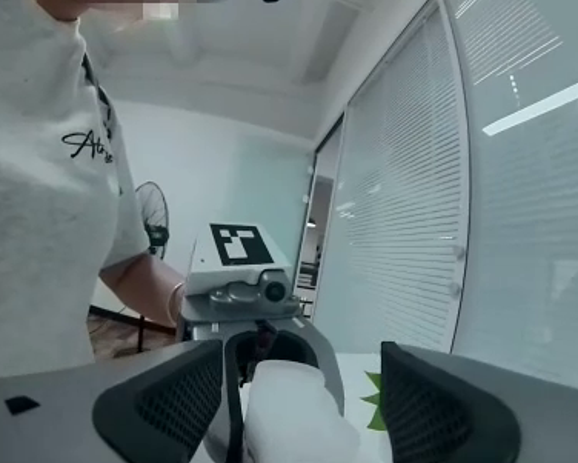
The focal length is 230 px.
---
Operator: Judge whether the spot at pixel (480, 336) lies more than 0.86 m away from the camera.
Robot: No
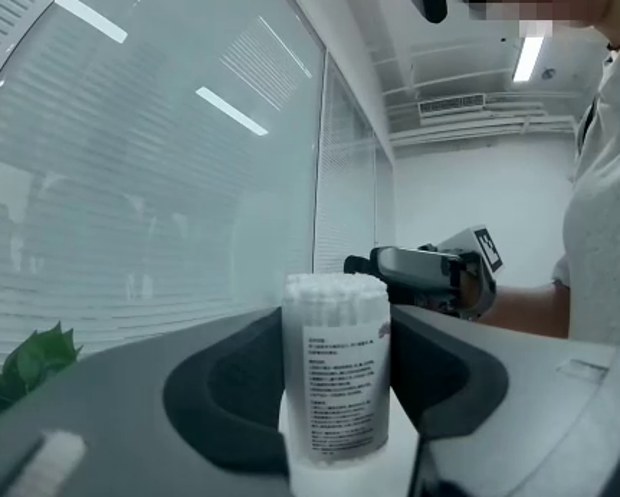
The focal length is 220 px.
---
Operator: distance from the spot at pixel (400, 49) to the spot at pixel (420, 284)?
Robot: ~2.67 m
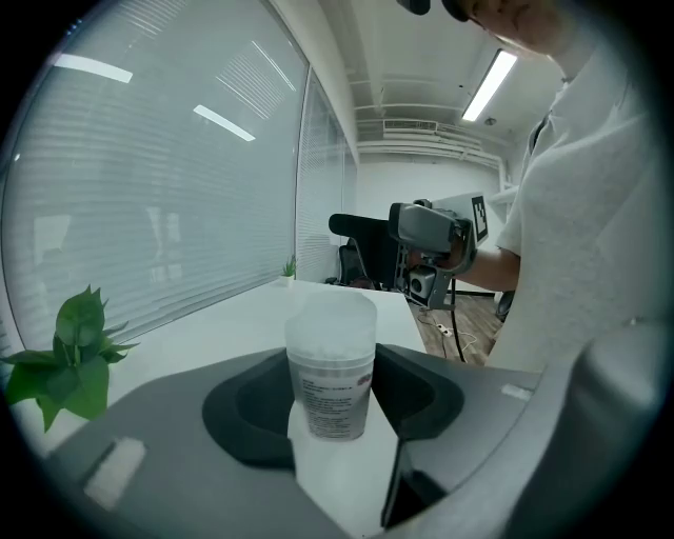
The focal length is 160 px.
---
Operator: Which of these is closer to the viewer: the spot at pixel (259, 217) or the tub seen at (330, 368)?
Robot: Should be the tub seen at (330, 368).
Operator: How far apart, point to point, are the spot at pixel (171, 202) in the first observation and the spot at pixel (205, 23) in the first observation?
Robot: Somewhere around 1.98 m.
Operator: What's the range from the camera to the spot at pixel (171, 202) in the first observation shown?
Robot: That's 2.18 m.
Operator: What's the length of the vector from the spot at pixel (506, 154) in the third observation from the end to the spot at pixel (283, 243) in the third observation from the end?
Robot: Somewhere around 2.00 m.
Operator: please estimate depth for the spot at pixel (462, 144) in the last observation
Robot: That's 1.77 m.
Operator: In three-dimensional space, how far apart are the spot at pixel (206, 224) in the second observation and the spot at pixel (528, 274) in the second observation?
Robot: 3.26 m
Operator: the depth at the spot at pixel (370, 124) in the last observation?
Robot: I'd say 2.18 m.
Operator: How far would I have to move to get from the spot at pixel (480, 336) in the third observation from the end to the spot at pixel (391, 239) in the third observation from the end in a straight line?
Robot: That's roughly 0.48 m.
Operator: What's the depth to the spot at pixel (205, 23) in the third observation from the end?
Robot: Roughly 1.96 m.
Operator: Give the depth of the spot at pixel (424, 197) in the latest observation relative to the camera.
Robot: 2.49 m.
